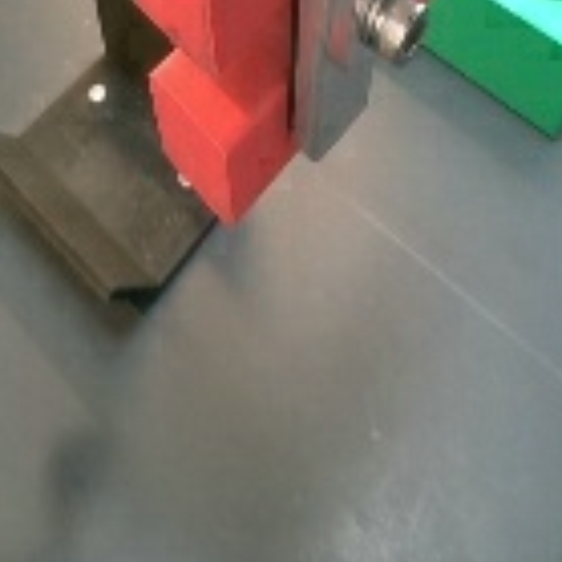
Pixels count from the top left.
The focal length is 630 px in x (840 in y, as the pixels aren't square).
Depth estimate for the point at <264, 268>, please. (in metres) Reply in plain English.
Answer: In this image, the depth of the point at <264, 268> is roughly 0.339 m.
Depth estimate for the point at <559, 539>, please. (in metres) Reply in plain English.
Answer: In this image, the depth of the point at <559, 539> is roughly 0.289 m.
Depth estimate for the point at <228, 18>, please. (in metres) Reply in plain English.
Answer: In this image, the depth of the point at <228, 18> is roughly 0.103 m.
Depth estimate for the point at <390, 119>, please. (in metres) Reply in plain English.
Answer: In this image, the depth of the point at <390, 119> is roughly 0.382 m.
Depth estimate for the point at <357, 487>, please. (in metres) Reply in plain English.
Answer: In this image, the depth of the point at <357, 487> is roughly 0.296 m.
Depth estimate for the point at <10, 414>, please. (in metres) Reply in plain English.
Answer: In this image, the depth of the point at <10, 414> is roughly 0.303 m.
